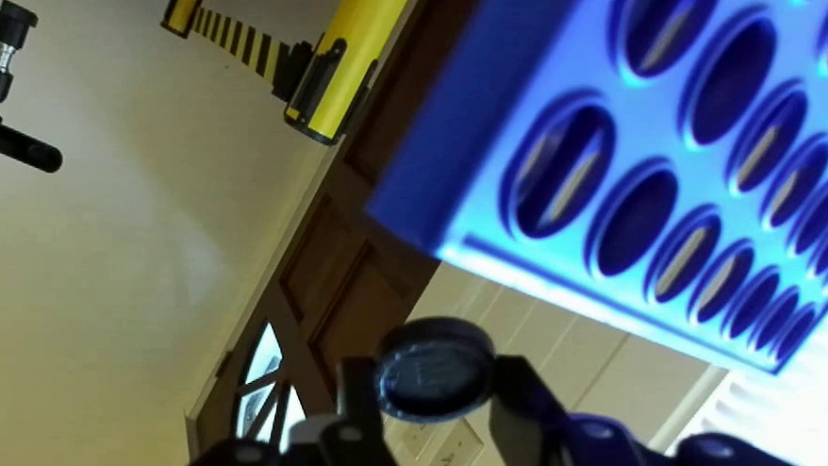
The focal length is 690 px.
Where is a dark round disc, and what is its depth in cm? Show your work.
Position in the image: (436, 351)
Endpoints: (376, 370), (492, 370)
Span in the image = 492 − 376 = 116 px
Real span ≈ 2.8 cm
Depth = focal length × real span ÷ span in the image = 690 × 2.8 ÷ 116 = 16.7 cm
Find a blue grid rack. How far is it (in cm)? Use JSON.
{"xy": [650, 167], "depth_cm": 13.6}
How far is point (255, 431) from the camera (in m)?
1.73
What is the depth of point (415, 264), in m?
1.30
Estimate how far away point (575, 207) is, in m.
0.13
